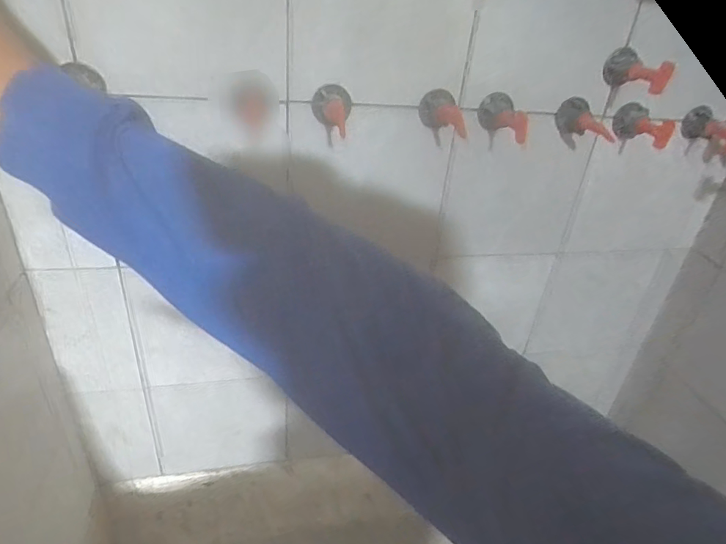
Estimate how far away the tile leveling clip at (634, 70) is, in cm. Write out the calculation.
Edge pixels: (605, 60), (668, 82)
True span ≈ 5.7 cm
Apparent span = sqrt((668 - 605)^2 + (82 - 60)^2) = 67 px
Focal length ≈ 480 px
Depth = focal length * true span / apparent span = 480 * 5.7 / 67 = 40.8 cm
